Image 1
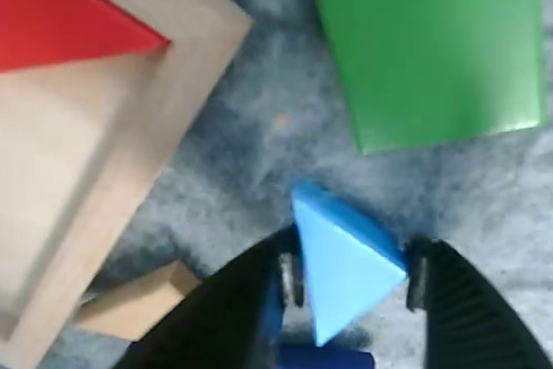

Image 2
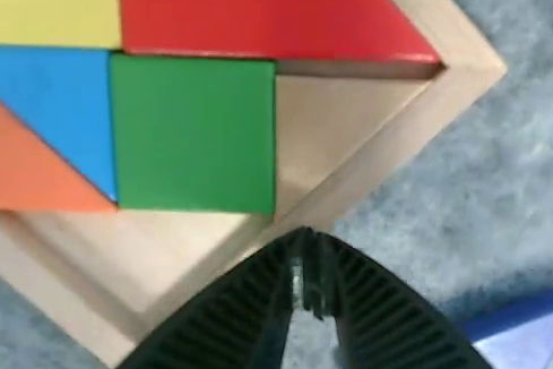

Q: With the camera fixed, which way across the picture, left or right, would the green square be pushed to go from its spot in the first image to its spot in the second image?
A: Left.
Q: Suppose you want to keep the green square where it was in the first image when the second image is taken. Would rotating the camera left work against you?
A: No.
